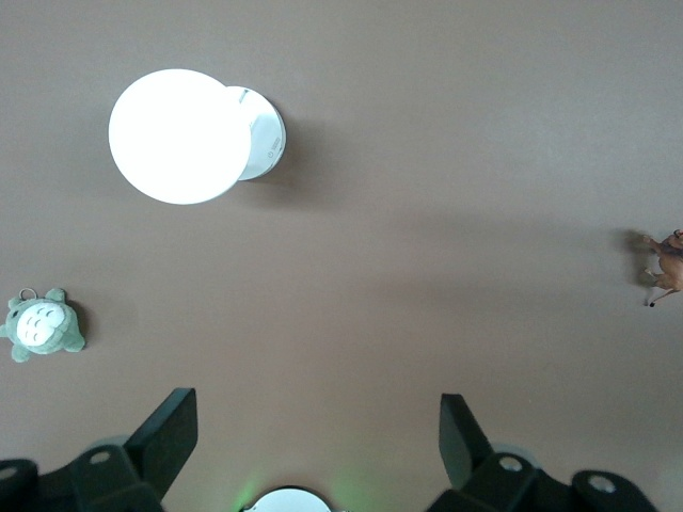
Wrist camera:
How much reach is still needed along the approach axis to get level with the lamp seen at (190, 136)?
(a) 20.1 centimeters (b) 30.5 centimeters
a
What's the sideways correction so the jaws line up with the lamp seen at (190, 136)?
(a) right by 12.2 centimeters (b) left by 12.2 centimeters
b
Looking at the wrist camera feed, what's the up/down separation between the lamp seen at (190, 136) and the gripper's pointing line?
(a) up by 15.2 centimeters (b) down by 15.2 centimeters
a
